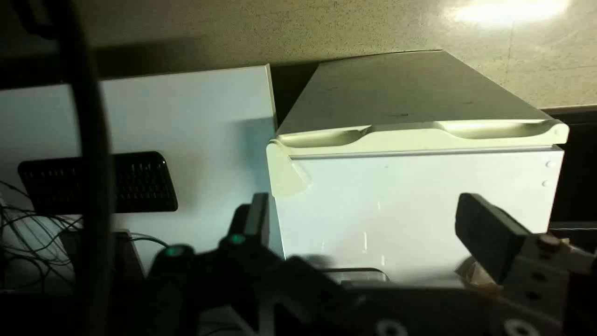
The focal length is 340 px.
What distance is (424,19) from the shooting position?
4.079 feet

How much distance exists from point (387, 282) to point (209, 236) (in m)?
0.484

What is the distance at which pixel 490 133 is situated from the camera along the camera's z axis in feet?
1.819

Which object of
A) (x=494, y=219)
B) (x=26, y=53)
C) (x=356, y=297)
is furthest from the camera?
(x=26, y=53)

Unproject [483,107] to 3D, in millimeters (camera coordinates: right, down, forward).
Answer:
(324, -109, 603)

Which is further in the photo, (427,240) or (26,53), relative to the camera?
(26,53)

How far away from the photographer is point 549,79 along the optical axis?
1.276 m

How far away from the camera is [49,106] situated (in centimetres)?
82.6

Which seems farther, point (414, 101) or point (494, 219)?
point (414, 101)

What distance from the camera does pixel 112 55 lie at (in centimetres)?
149.6

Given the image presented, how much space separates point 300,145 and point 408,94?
0.980 ft

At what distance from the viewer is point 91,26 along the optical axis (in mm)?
1455

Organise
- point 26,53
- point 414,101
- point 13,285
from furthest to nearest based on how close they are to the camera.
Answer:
1. point 26,53
2. point 13,285
3. point 414,101

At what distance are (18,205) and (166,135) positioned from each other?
1.839ft

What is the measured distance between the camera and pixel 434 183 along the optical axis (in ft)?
1.962

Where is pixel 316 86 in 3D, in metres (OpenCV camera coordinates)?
(0.050, -0.240, 0.983)

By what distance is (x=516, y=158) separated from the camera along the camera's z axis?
0.556 metres

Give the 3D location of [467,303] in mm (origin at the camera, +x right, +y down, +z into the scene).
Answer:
(45, 35, 91)

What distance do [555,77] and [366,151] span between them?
111.6 cm

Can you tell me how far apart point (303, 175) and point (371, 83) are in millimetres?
408

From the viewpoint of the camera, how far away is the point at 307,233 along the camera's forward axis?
69.4 centimetres

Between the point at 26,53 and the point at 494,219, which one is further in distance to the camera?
the point at 26,53

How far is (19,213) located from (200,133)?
0.657 m
